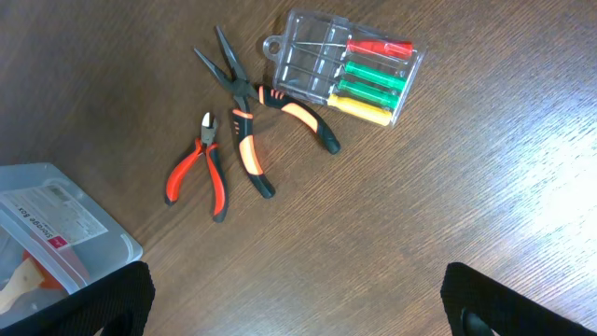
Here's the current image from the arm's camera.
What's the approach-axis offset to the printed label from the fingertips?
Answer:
~18.5 cm
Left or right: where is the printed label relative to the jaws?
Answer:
Left
